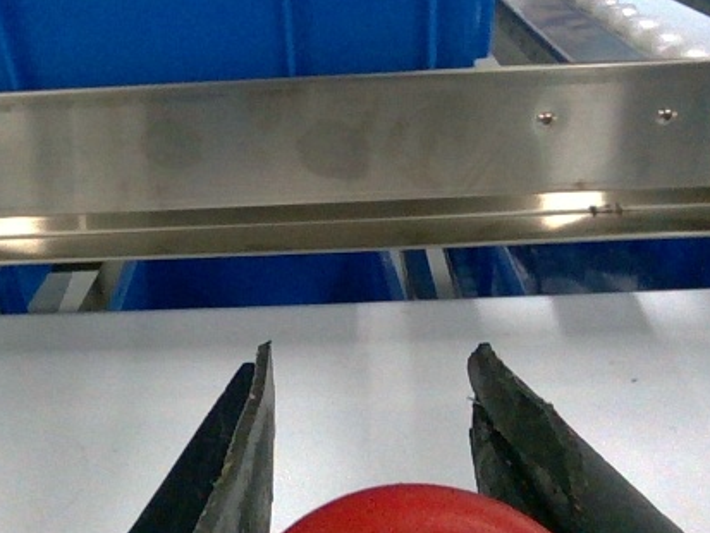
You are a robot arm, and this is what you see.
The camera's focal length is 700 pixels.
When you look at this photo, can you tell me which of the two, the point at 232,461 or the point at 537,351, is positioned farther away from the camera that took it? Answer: point at 537,351
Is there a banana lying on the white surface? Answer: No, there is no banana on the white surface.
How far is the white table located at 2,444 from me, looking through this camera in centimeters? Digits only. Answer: 38.1
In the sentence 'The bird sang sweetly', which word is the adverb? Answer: The adverb is 'sweetly'.
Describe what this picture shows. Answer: Two dark gripper fingers and a rounded red object appear over a white surface, with a shiny metal beam and blue containers behind.
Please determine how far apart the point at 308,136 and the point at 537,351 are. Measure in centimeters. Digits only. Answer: 19.7
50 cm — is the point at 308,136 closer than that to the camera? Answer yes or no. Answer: Yes.
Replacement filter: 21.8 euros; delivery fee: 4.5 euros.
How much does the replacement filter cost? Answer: 21.8 euros
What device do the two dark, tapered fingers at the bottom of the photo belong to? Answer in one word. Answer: Gripper
